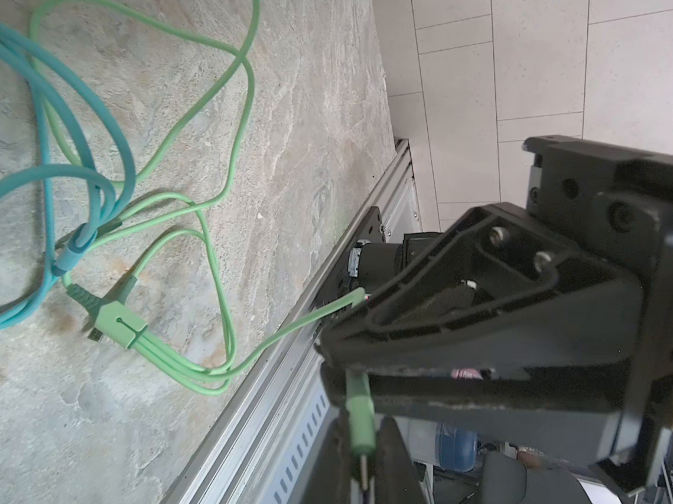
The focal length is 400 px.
alignment offset from the gripper axis to the green plug near 360,409 = 0.1 centimetres to the left / 0.9 centimetres up
the green plug near 360,409 depth value = 8.9 centimetres
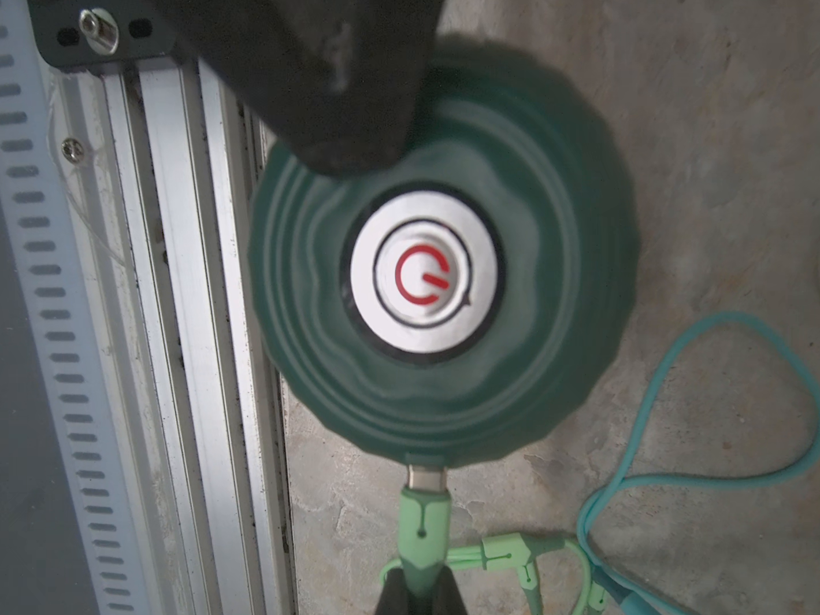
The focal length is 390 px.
alignment offset from the gripper axis to the light green plug near 423,524 = 0.1 centimetres to the right / 2.3 centimetres up
the light green plug near 423,524 depth value = 8.1 centimetres
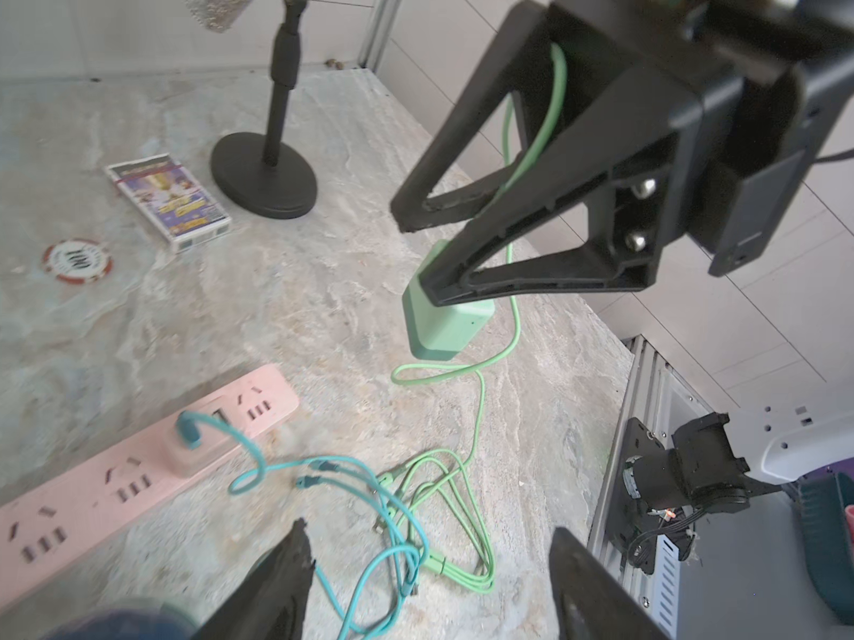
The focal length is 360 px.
alignment offset from the gripper axis to the green adapter near 447,322 = 0.7 centimetres to the right / 2.1 centimetres up
the green adapter near 447,322 depth value = 15.9 centimetres
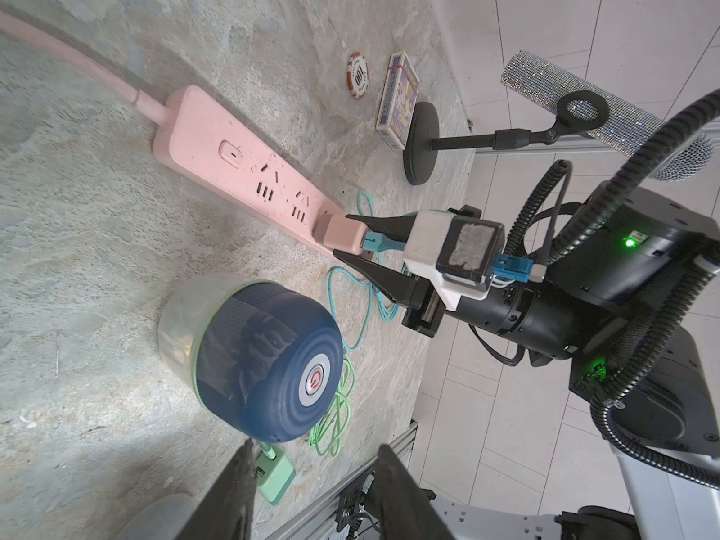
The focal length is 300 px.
alignment offset from the gripper axis to the card box near 398,101 = 10.3 centimetres to the right / 10.9 centimetres up
the teal plug near 378,243 depth value = 27.5 centimetres
